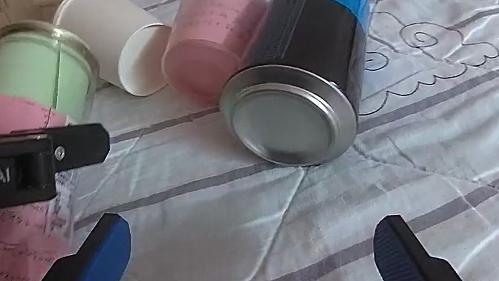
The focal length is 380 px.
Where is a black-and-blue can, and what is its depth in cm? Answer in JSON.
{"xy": [293, 100], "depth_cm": 15.9}
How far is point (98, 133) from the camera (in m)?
0.16
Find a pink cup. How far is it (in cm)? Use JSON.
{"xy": [220, 10], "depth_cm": 22.6}
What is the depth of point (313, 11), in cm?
18.5
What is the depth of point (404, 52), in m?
0.24
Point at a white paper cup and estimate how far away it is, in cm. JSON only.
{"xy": [128, 41], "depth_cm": 23.2}
